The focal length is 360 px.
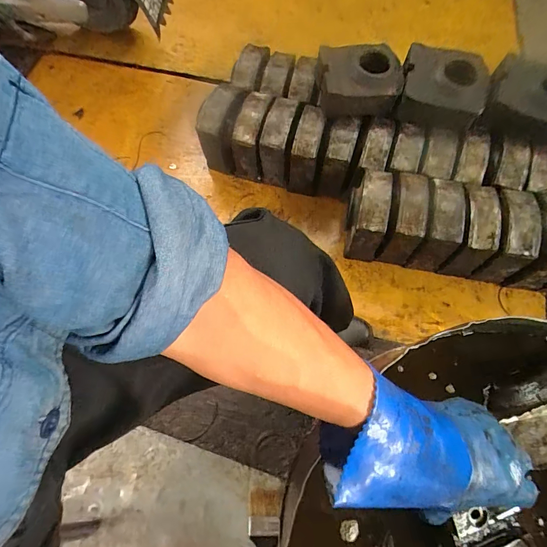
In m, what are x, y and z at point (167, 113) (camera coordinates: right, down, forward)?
(-0.371, -0.560, 1.256)

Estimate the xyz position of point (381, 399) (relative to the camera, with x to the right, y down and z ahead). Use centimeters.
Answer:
(8.6, 10.1, 28.8)

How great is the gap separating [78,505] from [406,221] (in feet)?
2.92

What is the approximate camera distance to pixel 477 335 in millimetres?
497

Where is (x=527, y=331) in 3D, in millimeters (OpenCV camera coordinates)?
(346, 79, 489)

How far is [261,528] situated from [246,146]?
0.82 m

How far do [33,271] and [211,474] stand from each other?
68.4cm

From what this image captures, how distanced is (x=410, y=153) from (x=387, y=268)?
0.913ft

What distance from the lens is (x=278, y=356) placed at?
0.844 feet

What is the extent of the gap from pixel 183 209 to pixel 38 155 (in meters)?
0.08

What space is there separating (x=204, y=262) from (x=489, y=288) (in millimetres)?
887

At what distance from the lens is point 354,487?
0.923ft

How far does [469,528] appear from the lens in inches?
13.84

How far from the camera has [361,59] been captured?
802 millimetres

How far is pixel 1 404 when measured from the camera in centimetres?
19.4

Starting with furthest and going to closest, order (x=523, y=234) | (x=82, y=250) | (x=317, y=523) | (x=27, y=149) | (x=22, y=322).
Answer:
1. (x=523, y=234)
2. (x=317, y=523)
3. (x=22, y=322)
4. (x=82, y=250)
5. (x=27, y=149)

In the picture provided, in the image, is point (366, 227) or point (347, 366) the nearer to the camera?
point (347, 366)

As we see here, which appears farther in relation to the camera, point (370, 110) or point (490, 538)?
point (370, 110)

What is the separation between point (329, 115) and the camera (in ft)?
2.79

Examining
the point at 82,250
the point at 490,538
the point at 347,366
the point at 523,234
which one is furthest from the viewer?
the point at 523,234

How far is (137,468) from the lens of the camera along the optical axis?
2.400 feet

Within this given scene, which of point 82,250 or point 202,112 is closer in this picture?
point 82,250

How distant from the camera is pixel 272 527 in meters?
0.66
